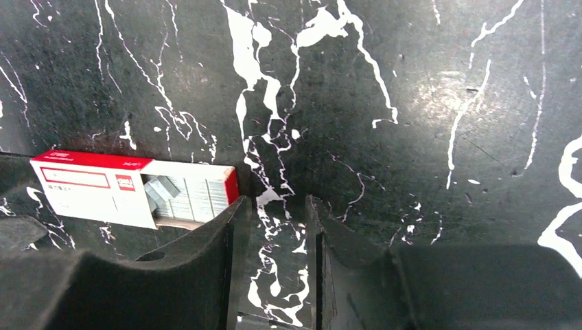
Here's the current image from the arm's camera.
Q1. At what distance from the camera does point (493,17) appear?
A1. I'd estimate 0.098 metres.

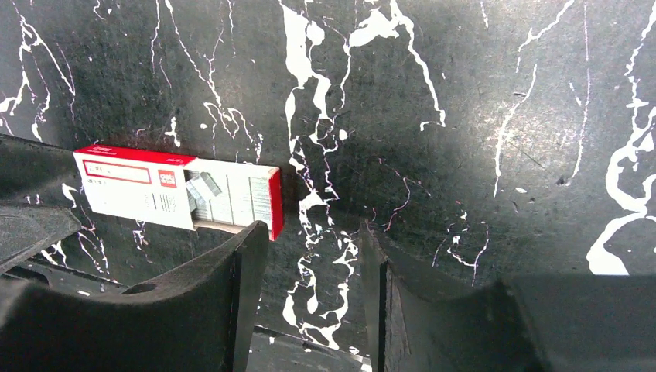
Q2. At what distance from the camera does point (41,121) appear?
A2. I'd estimate 0.199 metres.

